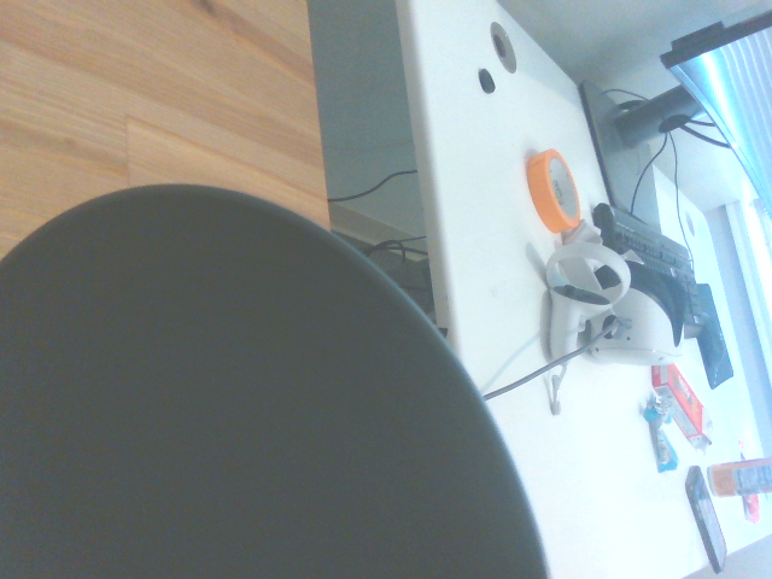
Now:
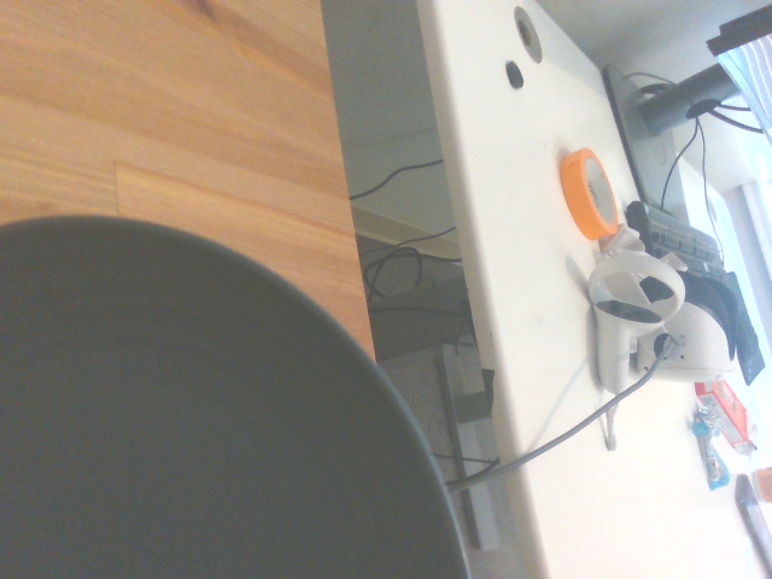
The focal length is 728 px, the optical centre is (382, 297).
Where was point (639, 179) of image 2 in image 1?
[610, 186]
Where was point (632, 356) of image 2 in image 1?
[581, 334]
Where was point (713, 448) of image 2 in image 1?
[663, 433]
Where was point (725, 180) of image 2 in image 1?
[708, 199]
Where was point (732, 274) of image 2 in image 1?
[706, 286]
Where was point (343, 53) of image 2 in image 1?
[340, 59]
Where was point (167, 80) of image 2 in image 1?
[172, 56]
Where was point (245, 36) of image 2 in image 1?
[240, 27]
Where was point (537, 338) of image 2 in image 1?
[490, 307]
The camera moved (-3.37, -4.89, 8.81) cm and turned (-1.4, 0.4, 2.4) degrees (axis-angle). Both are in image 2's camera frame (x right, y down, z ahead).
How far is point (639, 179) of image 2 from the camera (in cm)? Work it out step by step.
In image 1: (610, 186)
Lens distortion: small
Without the rotation = (610, 186) rotated by (1.4, -0.4, -2.4) degrees = (600, 159)
Disparity in x = 600 − 639 = -39 px
Pixels from centre = 600 − 382 = 218 px
Depth = (focal length × move right − pixels from centre × move ahead) ÷ disparity = (728 × (-3.37) − 218 × 8.81) ÷ (-39) = (-2453.36 − 1920.58) ÷ (-39) = -4373.94 ÷ (-39) = 112.2 cm
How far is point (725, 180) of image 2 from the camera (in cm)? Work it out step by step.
In image 1: (708, 199)
Lens distortion: small
Without the rotation = (708, 199) rotated by (1.4, -0.4, -2.4) degrees = (698, 168)
Disparity in x = 698 − 725 = -27 px
Pixels from centre = 698 − 382 = 316 px
Depth = (focal length × move right − pixels from centre × move ahead) ÷ disparity = (728 × (-3.37) − 316 × 8.81) ÷ (-27) = (-2453.36 − 2783.96) ÷ (-27) = -5237.32 ÷ (-27) = 194.0 cm
